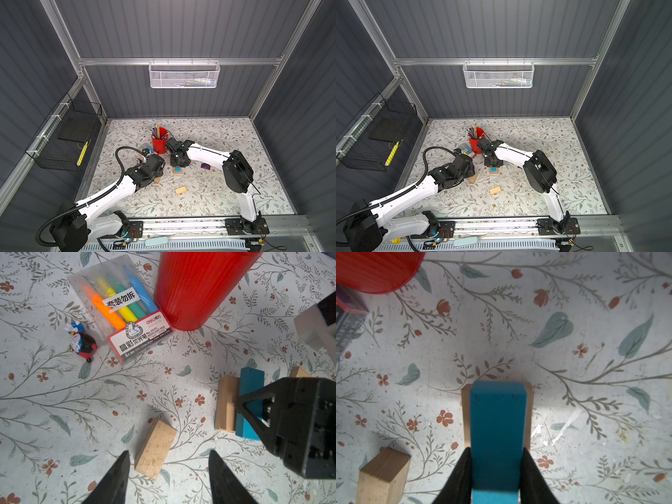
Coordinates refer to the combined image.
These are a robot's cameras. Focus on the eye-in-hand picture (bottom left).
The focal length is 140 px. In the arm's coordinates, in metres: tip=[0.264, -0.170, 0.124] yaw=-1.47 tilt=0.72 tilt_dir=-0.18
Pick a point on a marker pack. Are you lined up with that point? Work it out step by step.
Marker pack: pixel (124, 311)
Spot straight below the gripper: (151, 438)
Offset right in the picture ≈ -0.042 m
Offset up in the picture ≈ 0.165 m
Picture right, in the arm's axes = (cos(yaw), sin(yaw)) = (cos(-1.47), sin(-1.47)) = (0.101, -0.995)
Picture up, in the arm's axes = (-sin(yaw), cos(yaw)) = (0.995, 0.101)
Move = offset right * picture right + offset up * picture up = -0.042 * (0.101, -0.995) + 0.165 * (0.995, 0.101) = (0.160, 0.058) m
New position = tip + move = (0.264, -0.170) + (0.160, 0.058) = (0.424, -0.112) m
Distance to move = sqrt(0.160^2 + 0.058^2) = 0.170 m
Lined up (within 0.02 m)? 0.170 >= 0.02, so no
